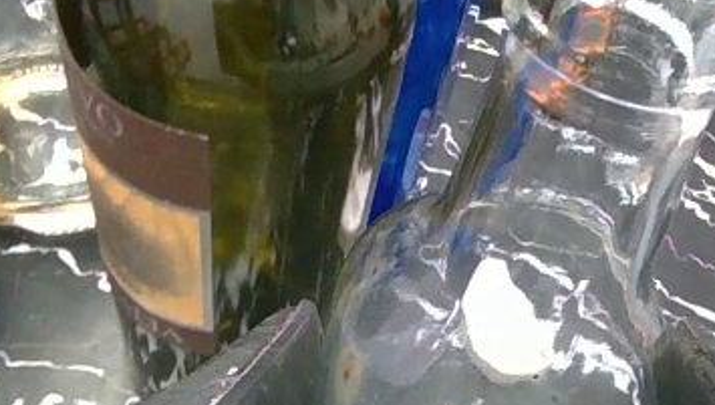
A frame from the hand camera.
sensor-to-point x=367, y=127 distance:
8 inches
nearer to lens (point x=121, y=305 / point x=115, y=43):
point x=115, y=43
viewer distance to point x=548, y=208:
4 inches
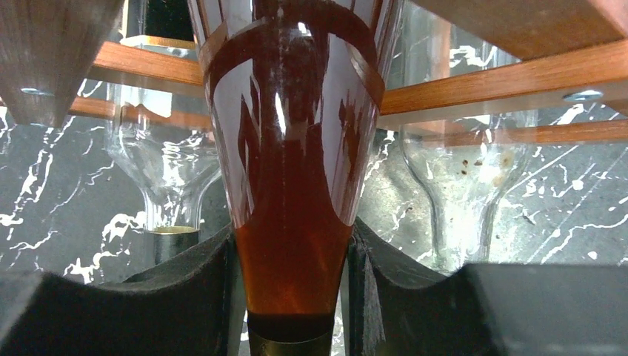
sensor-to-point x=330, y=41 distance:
3 inches
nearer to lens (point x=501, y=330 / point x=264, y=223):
point x=501, y=330
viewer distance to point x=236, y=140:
4 inches
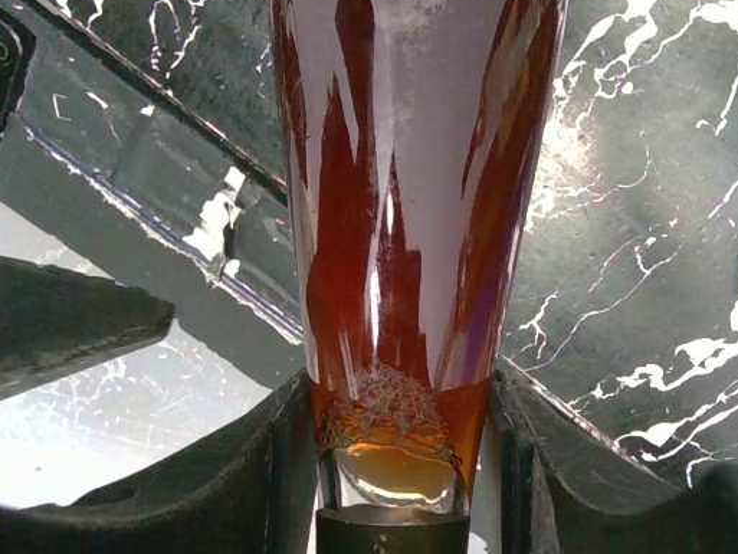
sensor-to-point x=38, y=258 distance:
16 inches
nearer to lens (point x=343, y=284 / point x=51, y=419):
point x=343, y=284
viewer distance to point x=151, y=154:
14 inches
